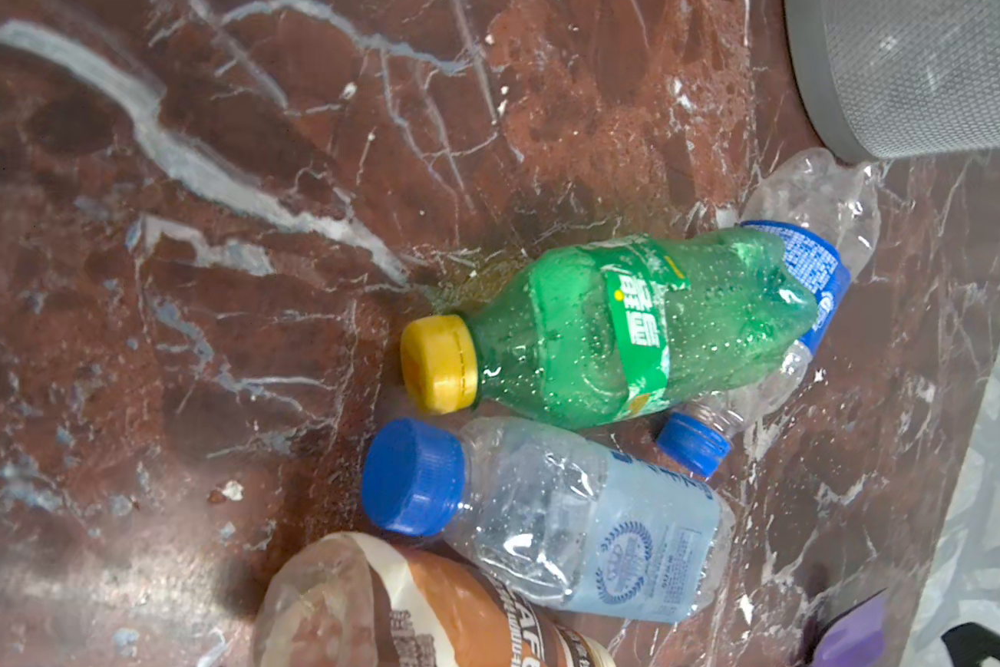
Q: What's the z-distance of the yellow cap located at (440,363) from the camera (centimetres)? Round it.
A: 16 cm
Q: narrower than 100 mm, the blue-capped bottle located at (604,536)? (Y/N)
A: Y
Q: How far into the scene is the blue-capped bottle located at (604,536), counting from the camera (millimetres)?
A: 172 mm
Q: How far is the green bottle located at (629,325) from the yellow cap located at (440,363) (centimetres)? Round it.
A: 6 cm
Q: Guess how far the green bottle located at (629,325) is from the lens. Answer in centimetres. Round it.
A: 17 cm
